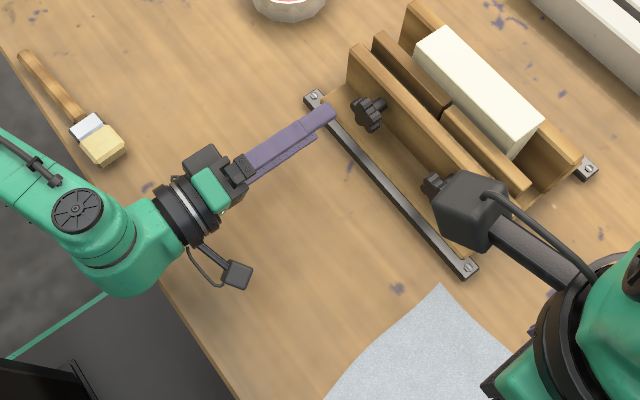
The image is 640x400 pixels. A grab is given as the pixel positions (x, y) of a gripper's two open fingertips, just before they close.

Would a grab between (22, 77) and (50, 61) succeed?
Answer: No

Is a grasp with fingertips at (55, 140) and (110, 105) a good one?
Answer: Yes

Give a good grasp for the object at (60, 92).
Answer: [[54, 115], [82, 97]]

